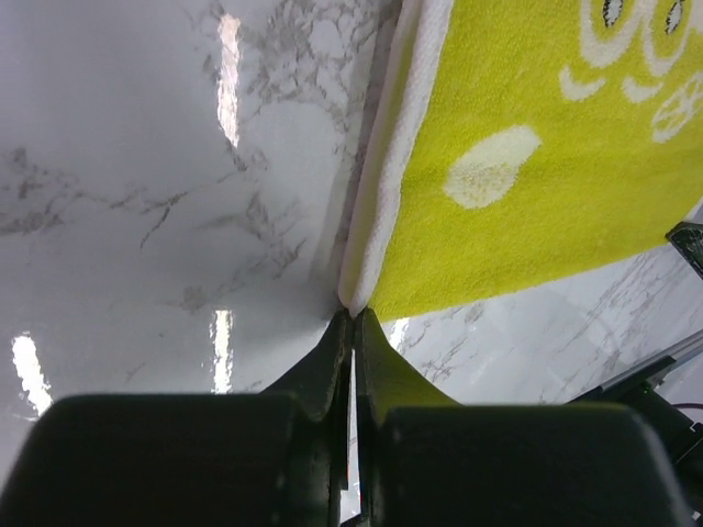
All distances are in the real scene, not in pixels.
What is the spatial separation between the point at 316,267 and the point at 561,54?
99 mm

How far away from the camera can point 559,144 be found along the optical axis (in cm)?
15.6

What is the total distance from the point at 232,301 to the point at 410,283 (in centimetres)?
6.4

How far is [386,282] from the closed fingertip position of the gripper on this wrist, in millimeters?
17

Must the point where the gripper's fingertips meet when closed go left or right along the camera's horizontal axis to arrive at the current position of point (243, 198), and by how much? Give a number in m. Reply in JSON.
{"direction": "left", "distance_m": 0.027}

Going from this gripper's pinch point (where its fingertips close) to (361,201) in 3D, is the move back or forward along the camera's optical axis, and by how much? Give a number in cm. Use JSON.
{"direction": "back", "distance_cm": 2.4}

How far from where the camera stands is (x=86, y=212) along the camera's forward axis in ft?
0.29

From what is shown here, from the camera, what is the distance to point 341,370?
3.69 inches

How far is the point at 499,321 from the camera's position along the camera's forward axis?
0.22m

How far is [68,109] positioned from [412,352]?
15.6 centimetres

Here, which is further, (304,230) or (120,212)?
(304,230)

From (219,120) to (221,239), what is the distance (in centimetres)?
3.1

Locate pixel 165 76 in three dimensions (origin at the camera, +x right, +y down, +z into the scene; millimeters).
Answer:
(-38, -37, 83)

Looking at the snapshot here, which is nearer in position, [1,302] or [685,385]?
[1,302]

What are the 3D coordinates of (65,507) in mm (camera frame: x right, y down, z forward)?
(-20, 17, 29)

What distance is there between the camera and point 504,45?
11.7 cm

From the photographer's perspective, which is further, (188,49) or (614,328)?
(614,328)

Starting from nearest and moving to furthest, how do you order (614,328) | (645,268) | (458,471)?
(458,471), (645,268), (614,328)

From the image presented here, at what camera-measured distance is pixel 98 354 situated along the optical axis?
11.1 centimetres

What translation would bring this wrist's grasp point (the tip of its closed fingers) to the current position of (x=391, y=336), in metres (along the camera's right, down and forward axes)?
(0.016, 0.011, 0.029)

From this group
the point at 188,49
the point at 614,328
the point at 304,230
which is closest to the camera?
the point at 188,49

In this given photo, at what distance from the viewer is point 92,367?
112 millimetres

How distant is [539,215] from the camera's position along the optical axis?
6.95 inches

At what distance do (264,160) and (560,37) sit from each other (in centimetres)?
9.5

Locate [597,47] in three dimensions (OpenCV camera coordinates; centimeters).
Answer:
(7.7, -7.0, 13.7)

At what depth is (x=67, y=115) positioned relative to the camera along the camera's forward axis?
79mm
